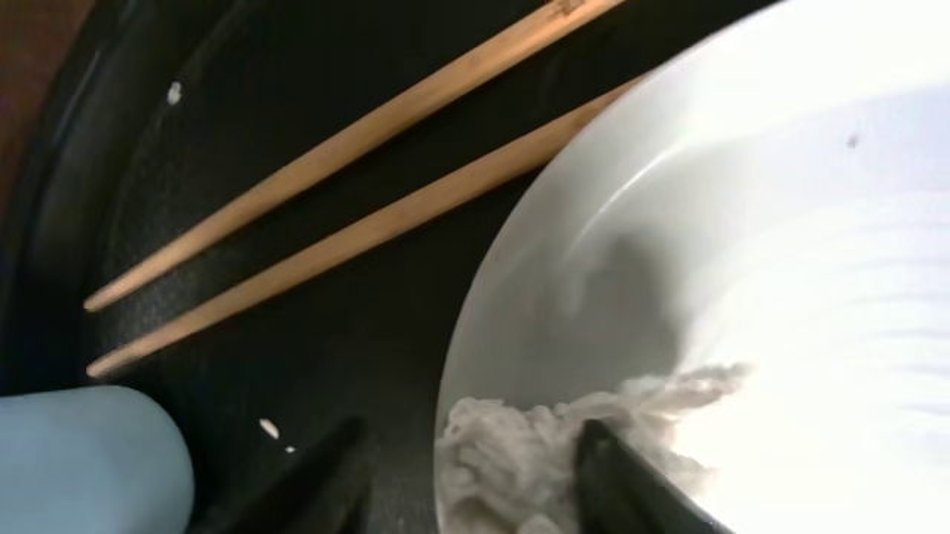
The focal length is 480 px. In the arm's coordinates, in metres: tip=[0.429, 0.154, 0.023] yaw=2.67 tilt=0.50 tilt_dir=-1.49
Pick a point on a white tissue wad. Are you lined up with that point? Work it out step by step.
White tissue wad: at (512, 447)
Going straight down, the gripper lands at: (469, 442)
Gap right in the picture ≈ 0.009 m
Gap up in the picture ≈ 0.001 m
Picture right, in the arm's axes = (cos(yaw), sin(yaw)) = (cos(2.67), sin(2.67)) = (-0.891, 0.454)
Picture up, in the arm's axes = (-sin(yaw), cos(yaw)) = (-0.454, -0.891)
Move = gap right * picture right + gap up * picture up = 0.009 * (-0.891, 0.454) + 0.001 * (-0.454, -0.891) = (-0.008, 0.003) m
Goal = tip + move = (0.429, 0.154) + (-0.008, 0.003) = (0.421, 0.157) m
Length of the move = sqrt((-0.008)^2 + 0.003^2) = 0.009 m
Lined up (within 0.02 m)? 0.009 < 0.02, so yes
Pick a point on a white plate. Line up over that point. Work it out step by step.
White plate: at (772, 267)
Going straight down, the gripper lands at: (469, 442)
Gap right in the picture ≈ 0.058 m
Gap up in the picture ≈ 0.035 m
Picture right, in the arm's axes = (cos(yaw), sin(yaw)) = (cos(2.67), sin(2.67)) = (-0.891, 0.454)
Picture up, in the arm's axes = (-sin(yaw), cos(yaw)) = (-0.454, -0.891)
Move = gap right * picture right + gap up * picture up = 0.058 * (-0.891, 0.454) + 0.035 * (-0.454, -0.891) = (-0.068, -0.005) m
Goal = tip + move = (0.429, 0.154) + (-0.068, -0.005) = (0.361, 0.149) m
Length of the move = sqrt((-0.068)^2 + (-0.005)^2) = 0.068 m
Already lined up (within 0.02 m)? 0.068 >= 0.02, so no
